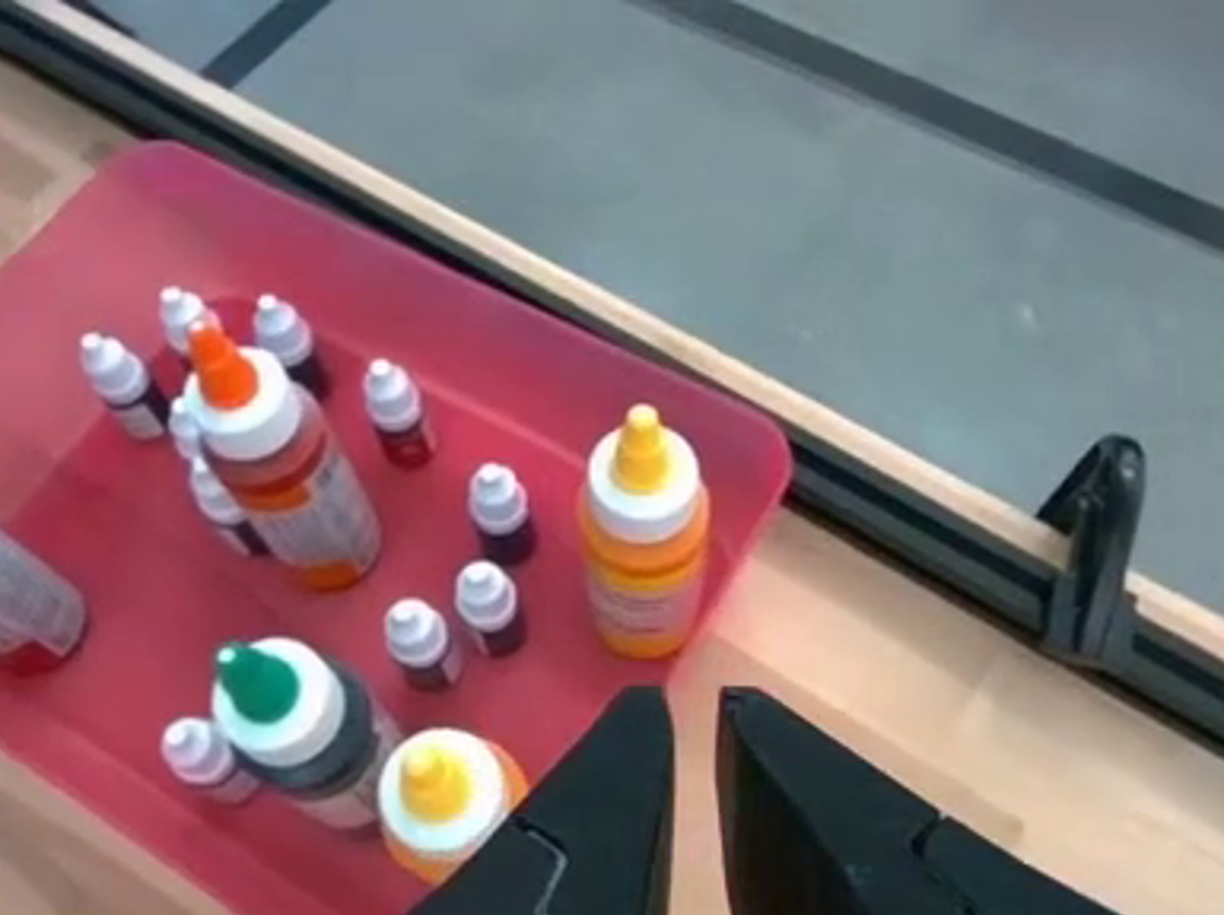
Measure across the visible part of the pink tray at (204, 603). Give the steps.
Real size ≈ 20.3 cm
Endpoints: (74, 794), (437, 264)
Apparent size = √((437 - 74)² + (794 - 264)²) = 642 px
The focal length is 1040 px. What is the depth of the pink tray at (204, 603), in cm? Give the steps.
Distance = focal length × real size / apparent size = 1040 × 20.3 / 642 = 32.9 cm
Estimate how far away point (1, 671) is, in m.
0.324
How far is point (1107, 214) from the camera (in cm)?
150.5
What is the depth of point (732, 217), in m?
1.521
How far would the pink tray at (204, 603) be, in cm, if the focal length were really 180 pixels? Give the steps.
Distance = focal length × real size / apparent size = 180 × 20.3 / 642 = 5.7 cm
